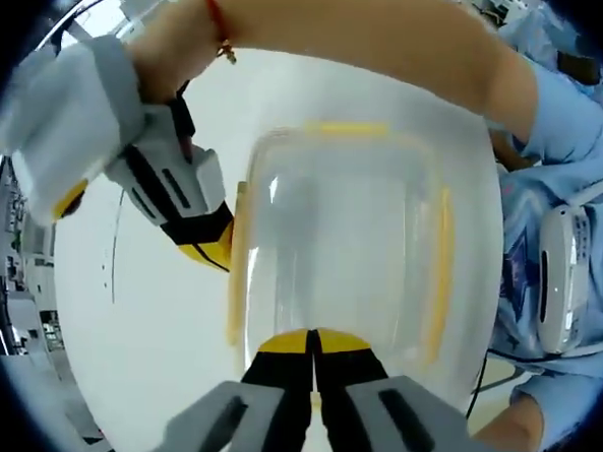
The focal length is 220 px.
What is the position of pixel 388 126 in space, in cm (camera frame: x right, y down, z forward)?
(9.8, -11.4, 21.1)

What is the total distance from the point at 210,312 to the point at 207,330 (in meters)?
0.025

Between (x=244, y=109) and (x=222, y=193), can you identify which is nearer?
(x=222, y=193)

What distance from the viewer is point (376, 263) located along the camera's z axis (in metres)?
0.193

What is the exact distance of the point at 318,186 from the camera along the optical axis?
0.704ft

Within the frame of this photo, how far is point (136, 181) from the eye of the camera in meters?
0.100

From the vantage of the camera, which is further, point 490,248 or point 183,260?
point 183,260

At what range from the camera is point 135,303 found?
243 mm

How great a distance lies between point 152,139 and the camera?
0.077 metres

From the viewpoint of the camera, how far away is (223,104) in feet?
0.852

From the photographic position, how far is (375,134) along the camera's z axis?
212 mm

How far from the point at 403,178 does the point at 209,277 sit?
0.774 ft

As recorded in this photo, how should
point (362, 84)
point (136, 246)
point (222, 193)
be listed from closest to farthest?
point (222, 193), point (362, 84), point (136, 246)

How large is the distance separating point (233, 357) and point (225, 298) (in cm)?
7.2

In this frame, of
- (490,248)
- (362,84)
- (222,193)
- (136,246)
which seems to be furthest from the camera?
(136,246)

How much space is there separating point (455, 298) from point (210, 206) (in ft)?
0.768

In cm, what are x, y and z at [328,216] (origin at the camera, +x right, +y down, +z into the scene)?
(2.7, -0.9, 20.8)

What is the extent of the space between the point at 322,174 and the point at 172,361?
1.052ft

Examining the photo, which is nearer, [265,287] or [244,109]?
[265,287]

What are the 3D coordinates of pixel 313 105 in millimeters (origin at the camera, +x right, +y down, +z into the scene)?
(14, -147, 231)

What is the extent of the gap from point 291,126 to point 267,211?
0.343 ft

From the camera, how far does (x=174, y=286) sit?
231mm

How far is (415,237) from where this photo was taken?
0.190m
